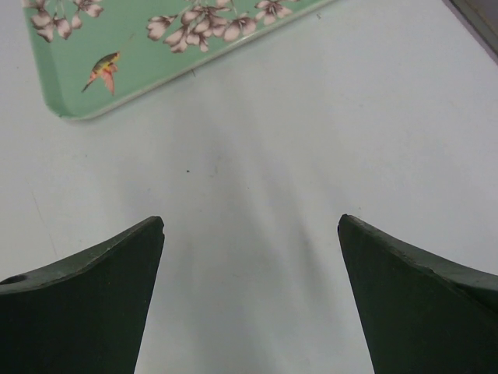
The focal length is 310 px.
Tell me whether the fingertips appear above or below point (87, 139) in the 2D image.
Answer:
Below
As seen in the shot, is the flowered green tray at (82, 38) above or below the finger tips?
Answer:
Above
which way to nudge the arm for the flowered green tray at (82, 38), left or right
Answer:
Left
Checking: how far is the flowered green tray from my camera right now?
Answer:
34.4 centimeters
